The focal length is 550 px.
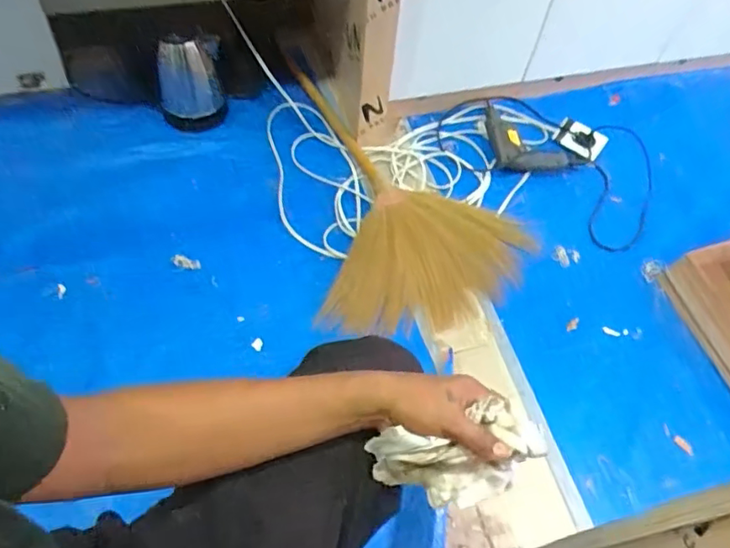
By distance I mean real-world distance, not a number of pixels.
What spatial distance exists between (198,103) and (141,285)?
0.49 meters

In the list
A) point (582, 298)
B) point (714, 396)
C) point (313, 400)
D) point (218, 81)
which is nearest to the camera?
point (313, 400)

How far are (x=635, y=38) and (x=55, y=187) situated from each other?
1486 millimetres

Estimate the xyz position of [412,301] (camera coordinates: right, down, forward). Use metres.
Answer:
(0.110, 0.064, 1.282)

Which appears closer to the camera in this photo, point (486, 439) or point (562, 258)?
point (486, 439)

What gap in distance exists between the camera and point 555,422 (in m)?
1.10

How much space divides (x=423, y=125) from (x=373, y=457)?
105.3 cm

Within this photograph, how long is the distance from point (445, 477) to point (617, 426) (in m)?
0.69

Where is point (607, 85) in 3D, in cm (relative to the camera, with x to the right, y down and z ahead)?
(72.0, -55.9, 163.2)

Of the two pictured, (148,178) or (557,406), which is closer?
(557,406)

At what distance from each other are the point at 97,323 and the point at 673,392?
1167mm

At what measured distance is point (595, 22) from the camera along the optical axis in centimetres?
136.0

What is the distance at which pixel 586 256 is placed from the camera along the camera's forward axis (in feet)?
4.17

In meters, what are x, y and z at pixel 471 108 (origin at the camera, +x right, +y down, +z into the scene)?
(0.284, -0.439, 1.465)

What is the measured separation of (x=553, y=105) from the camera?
1.59 meters

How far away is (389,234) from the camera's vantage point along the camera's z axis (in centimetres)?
125.4

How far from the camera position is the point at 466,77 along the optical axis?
1.55m

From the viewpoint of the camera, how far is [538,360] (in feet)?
3.90

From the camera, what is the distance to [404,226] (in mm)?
1251

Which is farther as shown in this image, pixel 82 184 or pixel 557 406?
pixel 82 184

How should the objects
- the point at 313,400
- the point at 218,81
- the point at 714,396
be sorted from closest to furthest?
the point at 313,400
the point at 714,396
the point at 218,81

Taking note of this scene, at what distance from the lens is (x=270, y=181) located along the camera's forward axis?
1316 millimetres

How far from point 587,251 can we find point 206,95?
0.98 metres
